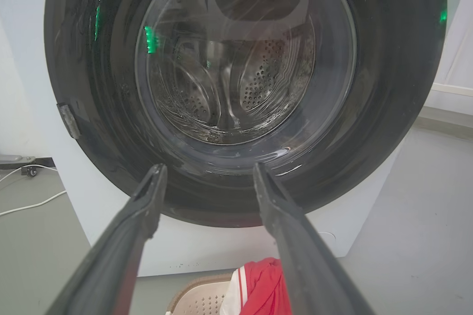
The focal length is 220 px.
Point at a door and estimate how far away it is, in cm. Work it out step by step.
Pixel: (379, 113)
Edge pixels: (59, 113), (418, 113)
Size in pixels = 418 - 59 = 359 px
Actual size ≈ 49.1 cm
Depth = focal length · actual size / size in pixels = 220 · 49.1 / 359 = 30.1 cm
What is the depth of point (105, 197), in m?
0.39
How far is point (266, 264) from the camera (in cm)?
40.7
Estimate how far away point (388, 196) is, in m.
0.81
